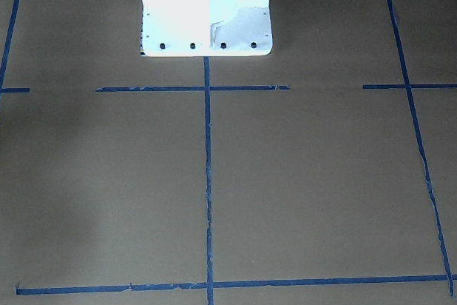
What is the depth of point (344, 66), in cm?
103.9
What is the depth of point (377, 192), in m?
0.920
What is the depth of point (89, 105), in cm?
97.0
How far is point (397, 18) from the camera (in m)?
1.091
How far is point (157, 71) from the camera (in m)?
1.009
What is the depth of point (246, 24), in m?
1.051
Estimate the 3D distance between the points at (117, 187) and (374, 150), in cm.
47.7
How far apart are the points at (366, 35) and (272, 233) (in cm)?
49.8
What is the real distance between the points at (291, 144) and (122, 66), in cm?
37.3
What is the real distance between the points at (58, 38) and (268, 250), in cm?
60.7
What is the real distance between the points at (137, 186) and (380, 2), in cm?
67.5
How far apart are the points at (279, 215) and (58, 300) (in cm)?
39.1
